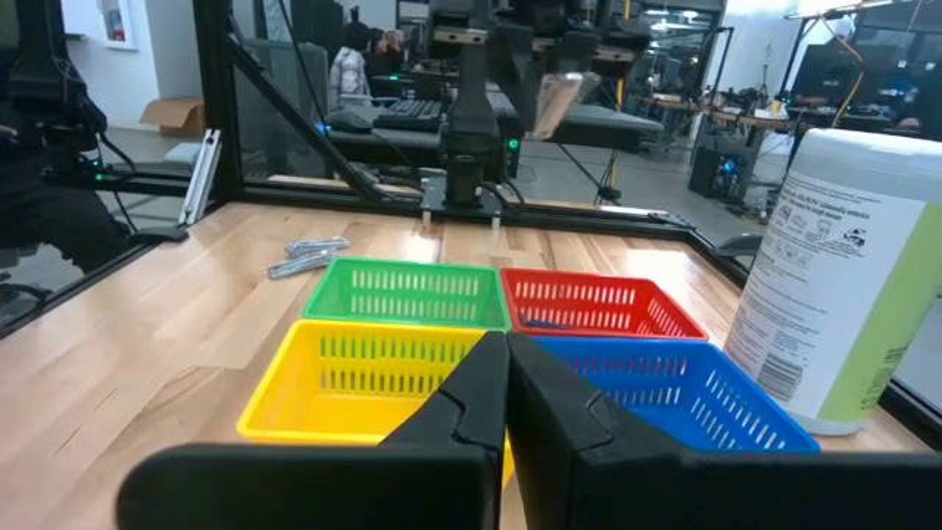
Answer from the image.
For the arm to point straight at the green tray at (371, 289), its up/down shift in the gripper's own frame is 11.8 cm down.
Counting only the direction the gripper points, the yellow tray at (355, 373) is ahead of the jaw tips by 19.8 cm.
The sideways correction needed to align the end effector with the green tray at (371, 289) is 10.0 cm to the left.
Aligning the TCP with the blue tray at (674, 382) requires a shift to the right.
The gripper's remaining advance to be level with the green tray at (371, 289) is 31.2 cm.
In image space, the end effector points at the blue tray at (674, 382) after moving down.
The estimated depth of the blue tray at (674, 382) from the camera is 35.8 cm.
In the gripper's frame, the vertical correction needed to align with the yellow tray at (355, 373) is 13.5 cm down.
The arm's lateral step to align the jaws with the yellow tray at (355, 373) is 9.1 cm to the left.
